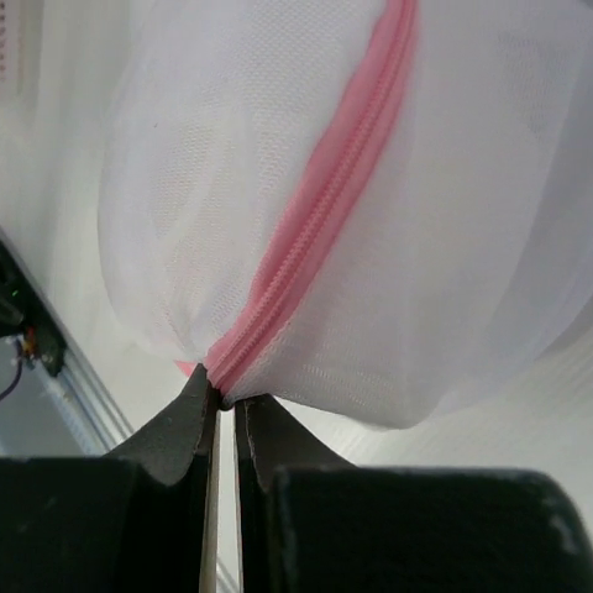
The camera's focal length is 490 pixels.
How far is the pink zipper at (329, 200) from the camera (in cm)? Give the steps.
True span: about 1.2 cm
Endpoints: (299, 185), (350, 211)
Span in pixels = sqrt((350 - 299)^2 + (211 - 185)^2) = 57 px
Distance = focal length * true span / span in pixels = 490 * 1.2 / 57 = 10.3 cm
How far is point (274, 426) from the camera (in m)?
0.091
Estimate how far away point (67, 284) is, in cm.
50.9
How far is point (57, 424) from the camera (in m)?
0.645
